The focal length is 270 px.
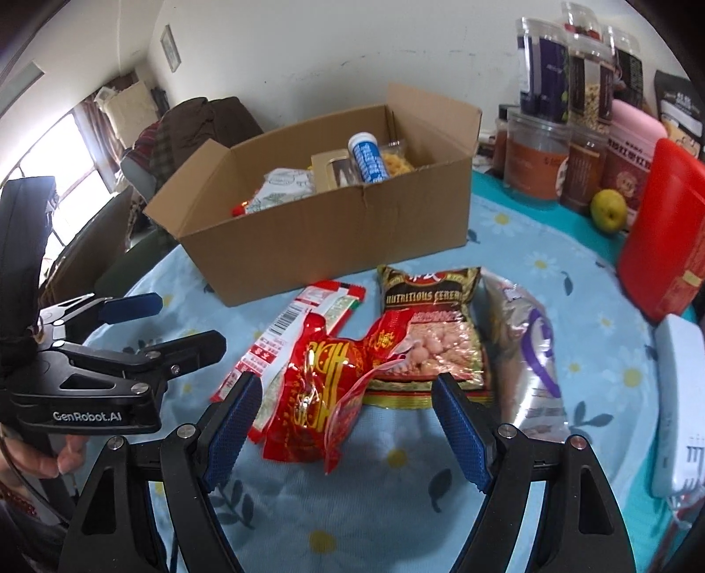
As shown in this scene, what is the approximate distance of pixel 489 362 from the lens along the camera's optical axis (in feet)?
0.448

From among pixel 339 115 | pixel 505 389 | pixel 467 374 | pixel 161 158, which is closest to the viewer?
pixel 505 389

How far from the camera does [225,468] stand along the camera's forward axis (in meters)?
0.071

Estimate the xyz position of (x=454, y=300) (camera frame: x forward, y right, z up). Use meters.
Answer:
(0.151, 0.062, 0.000)

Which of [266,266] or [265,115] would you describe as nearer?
[266,266]

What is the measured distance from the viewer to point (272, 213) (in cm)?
16.8

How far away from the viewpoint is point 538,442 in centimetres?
6.5

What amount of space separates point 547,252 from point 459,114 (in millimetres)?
146

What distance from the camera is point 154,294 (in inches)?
7.06

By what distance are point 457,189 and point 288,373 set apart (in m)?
0.174

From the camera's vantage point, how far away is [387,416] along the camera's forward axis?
0.148 metres

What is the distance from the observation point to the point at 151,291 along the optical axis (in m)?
0.262

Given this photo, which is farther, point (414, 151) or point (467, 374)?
point (414, 151)

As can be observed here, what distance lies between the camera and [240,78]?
0.787 meters

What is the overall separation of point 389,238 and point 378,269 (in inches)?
1.01

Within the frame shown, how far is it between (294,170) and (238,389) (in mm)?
259

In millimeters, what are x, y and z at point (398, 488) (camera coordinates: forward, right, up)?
(119, 27, -101)
